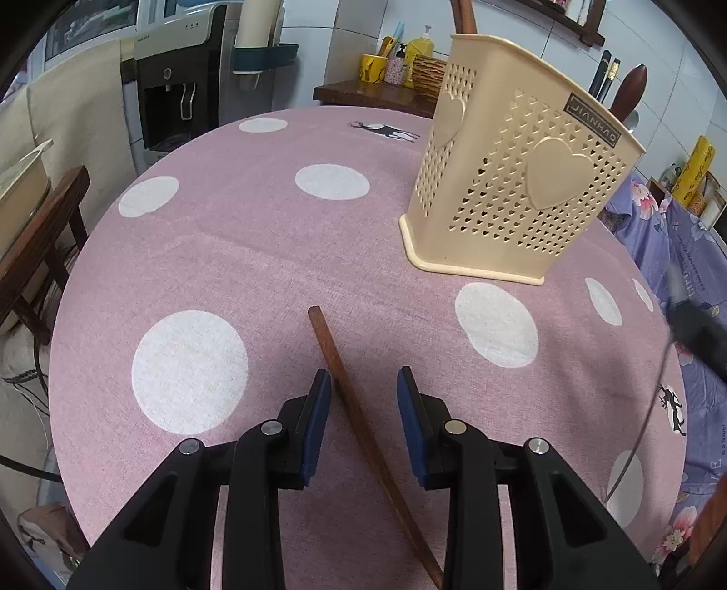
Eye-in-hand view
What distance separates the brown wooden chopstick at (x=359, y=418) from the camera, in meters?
approx. 0.123 meters

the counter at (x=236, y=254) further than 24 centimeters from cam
no

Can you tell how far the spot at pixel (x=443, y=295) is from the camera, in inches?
approx. 7.0 inches

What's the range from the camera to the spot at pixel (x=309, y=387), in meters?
approx. 0.128 meters

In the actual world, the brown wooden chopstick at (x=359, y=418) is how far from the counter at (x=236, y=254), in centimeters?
approx. 12.6 centimeters

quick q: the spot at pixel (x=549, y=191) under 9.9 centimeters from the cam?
no

